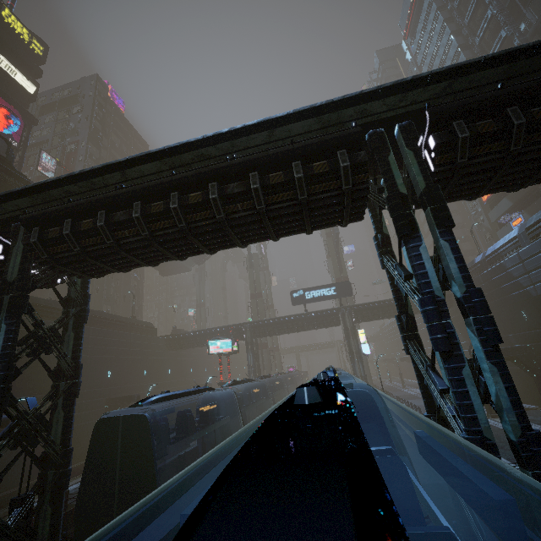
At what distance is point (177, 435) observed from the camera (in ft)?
34.9

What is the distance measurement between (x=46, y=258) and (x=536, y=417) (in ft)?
103

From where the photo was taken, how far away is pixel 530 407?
22.6 metres

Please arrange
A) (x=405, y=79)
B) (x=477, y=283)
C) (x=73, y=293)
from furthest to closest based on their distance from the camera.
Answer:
1. (x=477, y=283)
2. (x=73, y=293)
3. (x=405, y=79)

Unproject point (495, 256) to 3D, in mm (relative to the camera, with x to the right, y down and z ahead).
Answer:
(21029, -1302, 25250)

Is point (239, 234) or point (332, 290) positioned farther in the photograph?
point (332, 290)

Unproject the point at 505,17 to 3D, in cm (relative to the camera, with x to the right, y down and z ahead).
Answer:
(2710, -2915, 3114)

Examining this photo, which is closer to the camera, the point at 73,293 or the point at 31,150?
the point at 73,293

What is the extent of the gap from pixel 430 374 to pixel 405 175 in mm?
6136

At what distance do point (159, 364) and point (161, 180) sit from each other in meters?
35.2

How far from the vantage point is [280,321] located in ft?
120

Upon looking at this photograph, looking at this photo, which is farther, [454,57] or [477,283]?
[454,57]

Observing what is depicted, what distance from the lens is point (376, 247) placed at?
32.8 feet

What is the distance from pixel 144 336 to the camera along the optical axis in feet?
117

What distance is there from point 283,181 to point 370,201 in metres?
4.22

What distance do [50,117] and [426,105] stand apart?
218 feet

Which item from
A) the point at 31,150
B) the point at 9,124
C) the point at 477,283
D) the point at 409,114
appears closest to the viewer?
the point at 409,114

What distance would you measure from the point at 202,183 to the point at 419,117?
23.0 ft

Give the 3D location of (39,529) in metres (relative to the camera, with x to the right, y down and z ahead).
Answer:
(-7.91, 8.86, 9.25)

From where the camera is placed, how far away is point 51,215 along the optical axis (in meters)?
9.51

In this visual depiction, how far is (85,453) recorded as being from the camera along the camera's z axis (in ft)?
81.5

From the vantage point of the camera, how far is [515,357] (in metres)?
22.0

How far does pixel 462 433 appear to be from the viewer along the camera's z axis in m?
5.88
